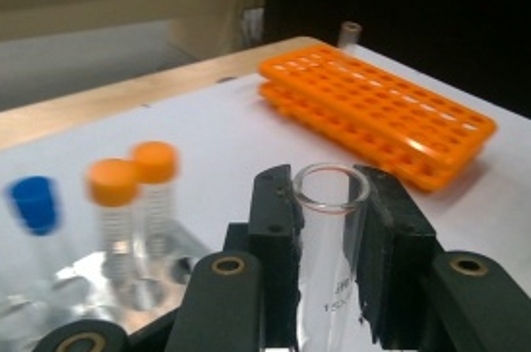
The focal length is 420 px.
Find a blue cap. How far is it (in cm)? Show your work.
Position in the image: (31, 190)
Edges: (28, 179), (38, 234)
Size in pixels = √((38 - 28)² + (234 - 179)²) = 56 px
Real size ≈ 2.1 cm
Distance from the camera = focal length × real size / size in pixels = 420 × 2.1 / 56 = 15.8 cm
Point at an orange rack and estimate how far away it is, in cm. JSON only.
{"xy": [407, 130], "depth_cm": 40.0}
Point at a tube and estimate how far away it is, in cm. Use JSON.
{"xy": [332, 188], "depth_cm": 10.4}
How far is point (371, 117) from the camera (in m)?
0.412
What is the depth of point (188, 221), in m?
0.338
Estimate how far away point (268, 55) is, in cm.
67.6
